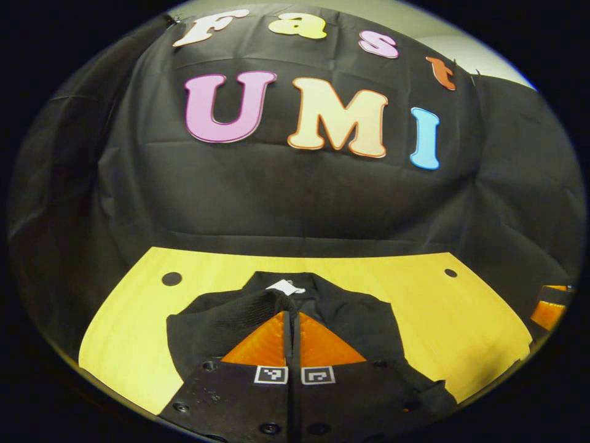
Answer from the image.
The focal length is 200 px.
**Depth to the point at (197, 117), please. Use centimeters. Round it.**
48cm

**Who is nearer to the camera, the point at (173, 273) or the point at (383, 116)?**
The point at (173, 273)

**What is the Euclidean distance between the point at (397, 137) and the point at (383, 116)? Use centimeters. Round it.**
10cm

**dist the point at (227, 196) to the point at (221, 107)? Use centimeters. Round it.**
33cm

**Can you tell how far the point at (227, 196) is from the camera? Use centimeters. Round it.**
60cm

**Camera-to-point at (397, 137) range? Use centimeters. Round it.**
55cm

**What's the camera's distance to the point at (364, 149)? Use centimeters. Round it.**
56cm

